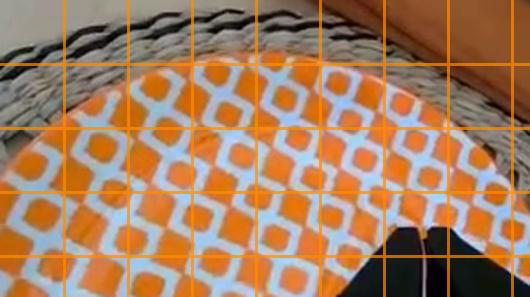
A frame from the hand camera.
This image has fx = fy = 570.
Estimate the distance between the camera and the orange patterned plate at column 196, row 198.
0.209 metres

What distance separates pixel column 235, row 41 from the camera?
0.244 metres

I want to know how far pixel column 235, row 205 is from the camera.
0.211 metres

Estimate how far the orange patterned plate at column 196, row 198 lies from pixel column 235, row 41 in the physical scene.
0.072 metres

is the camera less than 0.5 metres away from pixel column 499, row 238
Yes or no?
yes

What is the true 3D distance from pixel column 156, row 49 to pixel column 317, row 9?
0.076 metres

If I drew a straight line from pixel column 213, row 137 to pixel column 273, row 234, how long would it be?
0.042 metres

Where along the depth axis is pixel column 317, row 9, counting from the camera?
0.264 metres

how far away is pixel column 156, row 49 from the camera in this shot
0.235 metres

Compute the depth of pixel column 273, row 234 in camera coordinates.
0.209 metres

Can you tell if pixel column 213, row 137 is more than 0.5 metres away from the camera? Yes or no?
no

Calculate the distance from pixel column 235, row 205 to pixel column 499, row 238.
0.104 metres

